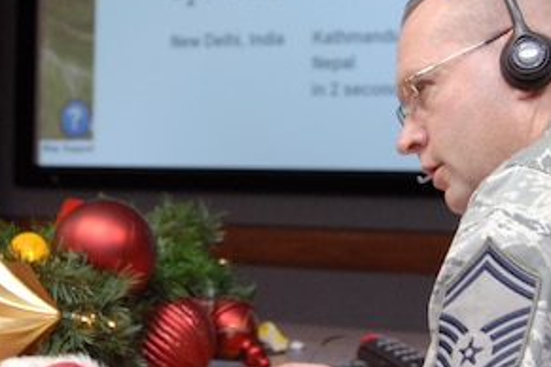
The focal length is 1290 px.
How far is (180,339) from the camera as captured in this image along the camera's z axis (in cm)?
194

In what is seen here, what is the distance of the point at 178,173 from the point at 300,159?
47 cm

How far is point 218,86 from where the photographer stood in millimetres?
4604

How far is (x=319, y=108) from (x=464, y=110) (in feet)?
10.2

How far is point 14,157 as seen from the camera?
4935mm

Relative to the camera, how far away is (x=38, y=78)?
4905 millimetres

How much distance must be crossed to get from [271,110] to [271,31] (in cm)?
28

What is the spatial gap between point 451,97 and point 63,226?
31.5 inches

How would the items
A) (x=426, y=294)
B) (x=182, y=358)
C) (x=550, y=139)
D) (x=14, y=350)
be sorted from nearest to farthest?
(x=550, y=139)
(x=14, y=350)
(x=182, y=358)
(x=426, y=294)

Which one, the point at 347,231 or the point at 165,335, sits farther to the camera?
the point at 347,231

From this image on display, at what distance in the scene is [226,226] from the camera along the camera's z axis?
454cm

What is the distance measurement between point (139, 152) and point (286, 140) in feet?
1.94

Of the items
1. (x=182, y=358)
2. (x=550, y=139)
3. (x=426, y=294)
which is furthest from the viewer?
(x=426, y=294)

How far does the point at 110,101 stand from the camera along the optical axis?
15.6ft

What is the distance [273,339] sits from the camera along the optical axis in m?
2.43

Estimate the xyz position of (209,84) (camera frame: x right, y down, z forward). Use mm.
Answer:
(-238, -356, 4618)

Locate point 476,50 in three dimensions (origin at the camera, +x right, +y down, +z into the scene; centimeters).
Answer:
(20, -14, 132)

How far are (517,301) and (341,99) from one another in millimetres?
3386

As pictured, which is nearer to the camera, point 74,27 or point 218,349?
point 218,349

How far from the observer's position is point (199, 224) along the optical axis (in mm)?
2323

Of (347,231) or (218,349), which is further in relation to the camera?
(347,231)

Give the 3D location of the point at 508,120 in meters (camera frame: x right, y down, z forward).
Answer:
(0.24, -0.06, 1.33)

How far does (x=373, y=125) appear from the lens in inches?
170
